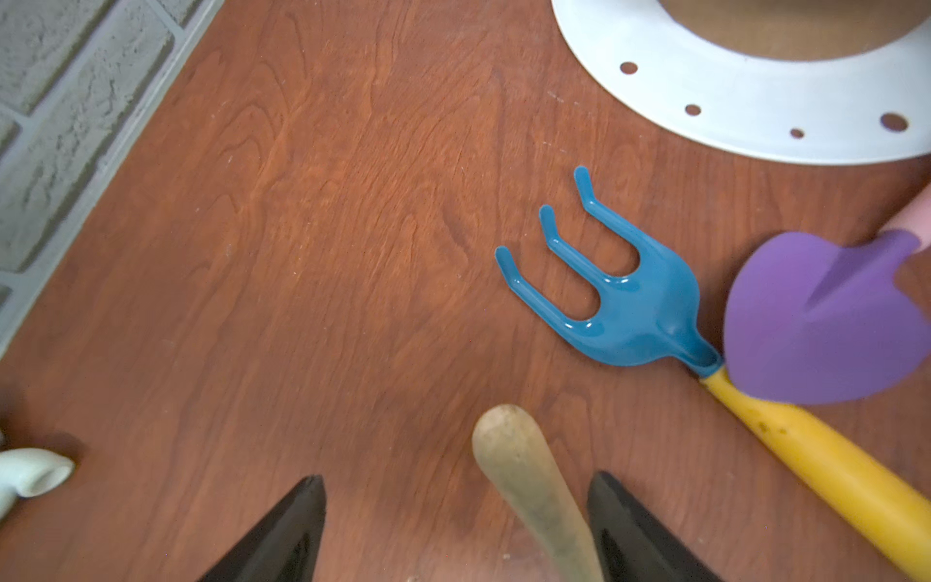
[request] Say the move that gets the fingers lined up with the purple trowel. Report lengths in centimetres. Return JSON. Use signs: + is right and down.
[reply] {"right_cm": 16.8, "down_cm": -0.8}
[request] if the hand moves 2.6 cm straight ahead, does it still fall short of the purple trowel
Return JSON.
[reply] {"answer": true}
